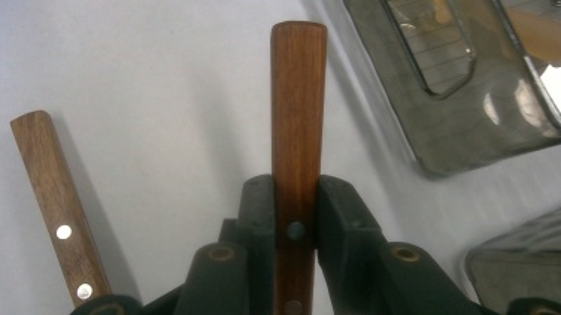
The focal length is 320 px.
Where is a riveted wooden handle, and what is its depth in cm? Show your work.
Position in the image: (299, 38)
Opposite edges: (273, 176), (318, 176)
Apparent span = 318 - 273 = 45 px
Real span ~ 1.2 cm
Depth = focal length * real span / apparent span = 320 * 1.2 / 45 = 8.5 cm
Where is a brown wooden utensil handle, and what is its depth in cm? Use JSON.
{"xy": [33, 126], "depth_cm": 14.8}
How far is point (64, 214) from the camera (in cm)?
13.9
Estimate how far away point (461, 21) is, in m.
0.116
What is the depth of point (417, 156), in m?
0.167
